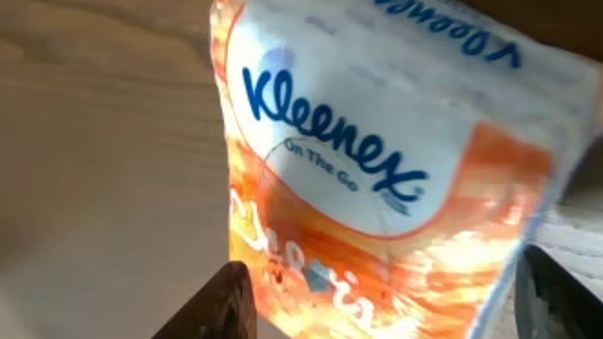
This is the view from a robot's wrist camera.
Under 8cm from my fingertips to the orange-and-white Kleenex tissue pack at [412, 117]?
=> yes
